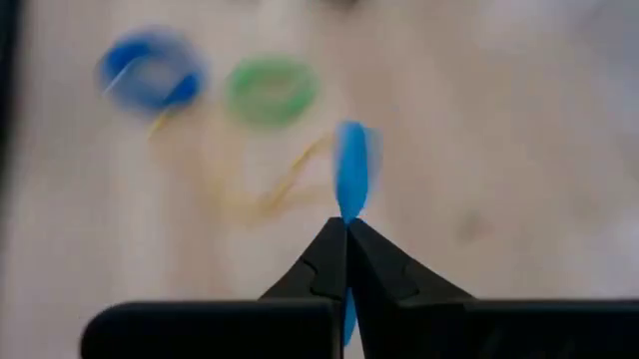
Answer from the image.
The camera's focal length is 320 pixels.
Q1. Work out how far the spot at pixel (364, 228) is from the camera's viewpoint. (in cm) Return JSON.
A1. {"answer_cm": 9.4}

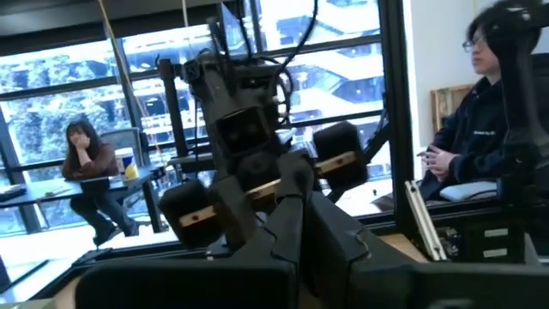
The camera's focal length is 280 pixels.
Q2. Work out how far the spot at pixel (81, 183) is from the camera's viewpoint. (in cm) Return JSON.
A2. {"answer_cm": 182.0}

